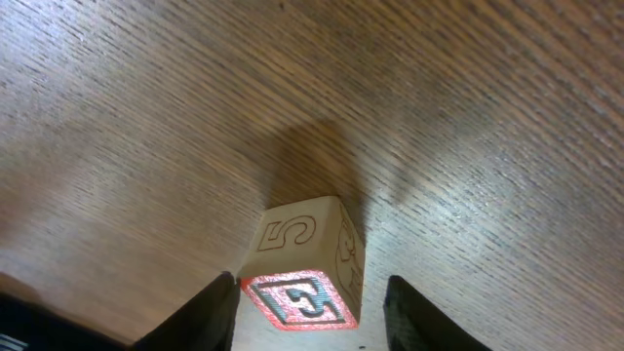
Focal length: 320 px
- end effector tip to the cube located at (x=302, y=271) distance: 14 millimetres
